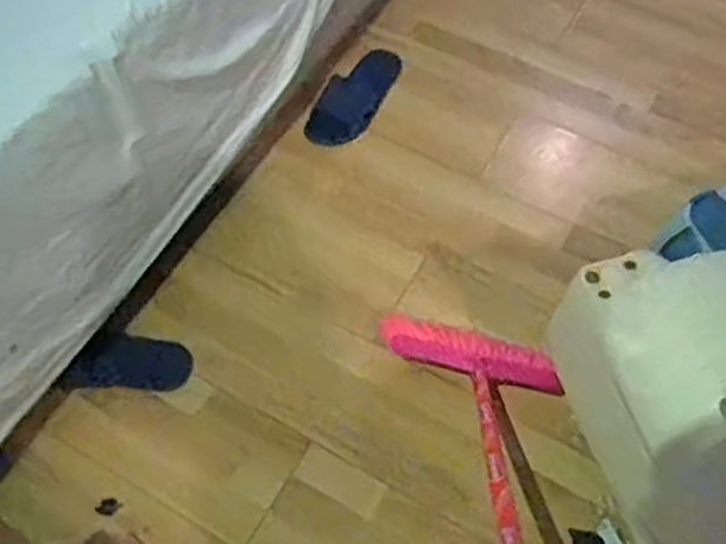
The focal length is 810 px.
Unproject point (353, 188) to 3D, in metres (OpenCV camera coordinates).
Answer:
(-0.018, -0.163, 1.582)

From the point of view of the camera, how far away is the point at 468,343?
129.3 centimetres

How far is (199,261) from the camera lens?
1.448 metres

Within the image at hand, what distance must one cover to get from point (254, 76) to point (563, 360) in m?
0.687

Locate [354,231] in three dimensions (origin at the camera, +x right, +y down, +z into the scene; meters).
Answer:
(-0.015, -0.076, 1.497)

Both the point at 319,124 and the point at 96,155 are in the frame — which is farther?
the point at 319,124

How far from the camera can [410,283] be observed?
57.13 inches

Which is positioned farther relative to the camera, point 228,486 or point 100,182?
point 228,486

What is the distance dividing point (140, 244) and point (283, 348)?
0.986ft

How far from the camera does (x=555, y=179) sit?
1.565 metres

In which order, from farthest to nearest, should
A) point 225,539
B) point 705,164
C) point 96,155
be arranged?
point 705,164 > point 225,539 > point 96,155

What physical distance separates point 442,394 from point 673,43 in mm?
1014

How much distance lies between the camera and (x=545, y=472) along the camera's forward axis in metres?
1.271

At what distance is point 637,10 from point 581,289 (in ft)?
3.304

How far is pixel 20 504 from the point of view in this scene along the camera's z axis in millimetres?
1261

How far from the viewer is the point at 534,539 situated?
1.217 metres

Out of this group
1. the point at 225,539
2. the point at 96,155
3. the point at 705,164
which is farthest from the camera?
the point at 705,164

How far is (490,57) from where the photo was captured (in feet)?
5.496

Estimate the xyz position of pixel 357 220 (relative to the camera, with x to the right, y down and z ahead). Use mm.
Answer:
(-11, -99, 1553)

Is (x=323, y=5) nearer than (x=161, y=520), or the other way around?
(x=161, y=520)

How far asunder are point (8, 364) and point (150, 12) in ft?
1.737

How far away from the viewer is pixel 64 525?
1.248 metres

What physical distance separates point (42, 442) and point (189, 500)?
0.260 metres
